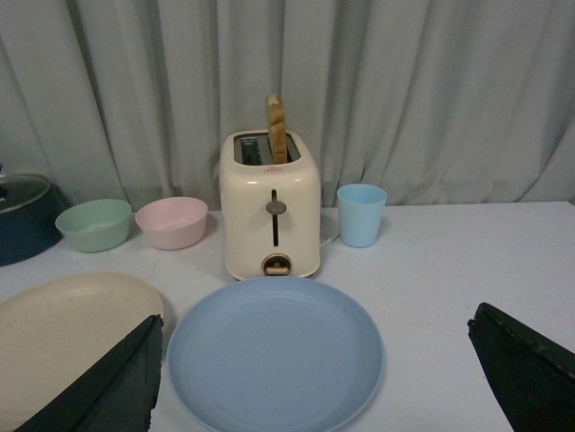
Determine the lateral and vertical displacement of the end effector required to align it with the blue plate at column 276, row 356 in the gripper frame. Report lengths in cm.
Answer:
left: 0 cm, down: 25 cm
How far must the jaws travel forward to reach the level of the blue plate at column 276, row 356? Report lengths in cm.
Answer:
21 cm
